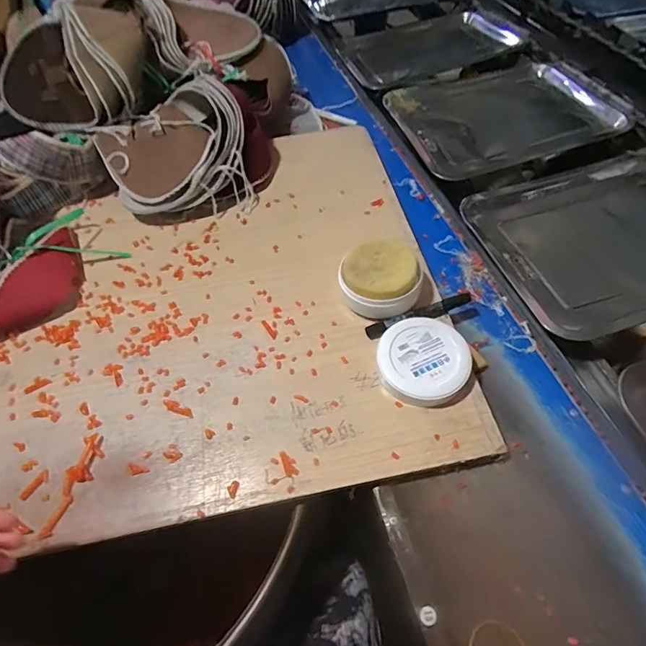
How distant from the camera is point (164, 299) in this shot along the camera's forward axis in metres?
0.55

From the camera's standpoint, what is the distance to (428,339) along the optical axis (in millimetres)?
465

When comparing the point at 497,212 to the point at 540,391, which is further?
the point at 497,212

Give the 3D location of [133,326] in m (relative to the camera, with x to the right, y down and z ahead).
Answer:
(-0.246, 0.005, 0.534)

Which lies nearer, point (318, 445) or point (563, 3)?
point (318, 445)

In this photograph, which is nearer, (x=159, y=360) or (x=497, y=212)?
(x=159, y=360)

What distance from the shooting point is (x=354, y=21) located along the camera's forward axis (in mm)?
926

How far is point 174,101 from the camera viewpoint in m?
0.66

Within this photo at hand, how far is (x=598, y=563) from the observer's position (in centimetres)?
37.2

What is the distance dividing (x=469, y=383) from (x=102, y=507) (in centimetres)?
40.8

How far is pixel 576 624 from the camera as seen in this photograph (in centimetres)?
34.7

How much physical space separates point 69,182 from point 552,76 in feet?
2.88

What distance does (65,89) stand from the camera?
697mm

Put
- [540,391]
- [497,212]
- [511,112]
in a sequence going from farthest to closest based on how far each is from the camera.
1. [511,112]
2. [497,212]
3. [540,391]

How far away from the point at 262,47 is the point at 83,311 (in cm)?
57.4

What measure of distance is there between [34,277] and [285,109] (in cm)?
51.1

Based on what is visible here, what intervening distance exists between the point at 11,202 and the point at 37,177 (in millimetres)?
56

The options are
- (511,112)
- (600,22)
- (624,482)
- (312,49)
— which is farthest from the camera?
(312,49)

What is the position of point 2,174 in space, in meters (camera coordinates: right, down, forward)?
(-0.479, -0.222, 0.616)

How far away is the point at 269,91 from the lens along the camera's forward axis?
0.77m

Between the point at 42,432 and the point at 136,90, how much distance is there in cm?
61.3

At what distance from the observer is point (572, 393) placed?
1.523 feet

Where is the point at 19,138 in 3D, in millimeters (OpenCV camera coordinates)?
(-453, -275, 616)
